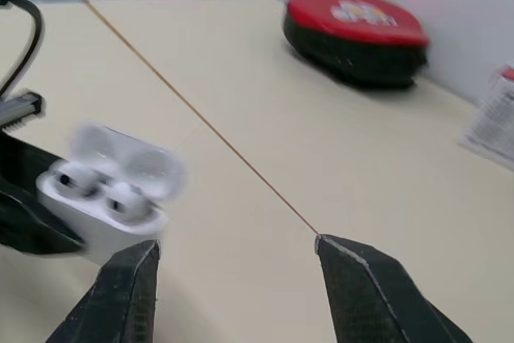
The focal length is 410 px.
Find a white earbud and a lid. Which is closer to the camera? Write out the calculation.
White earbud: at (128, 206), depth ≈ 15.0 cm
Lid: at (347, 14), depth ≈ 55.7 cm
Comparison: 15.0 < 55.7
Closer to the camera: white earbud
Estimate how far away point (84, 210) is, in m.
0.152
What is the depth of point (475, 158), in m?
0.471
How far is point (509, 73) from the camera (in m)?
0.451
